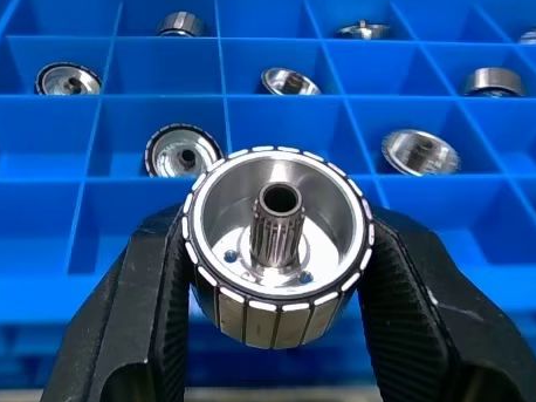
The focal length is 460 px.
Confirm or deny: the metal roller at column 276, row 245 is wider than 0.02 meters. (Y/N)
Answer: Y.
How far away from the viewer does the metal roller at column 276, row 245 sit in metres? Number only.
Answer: 0.080
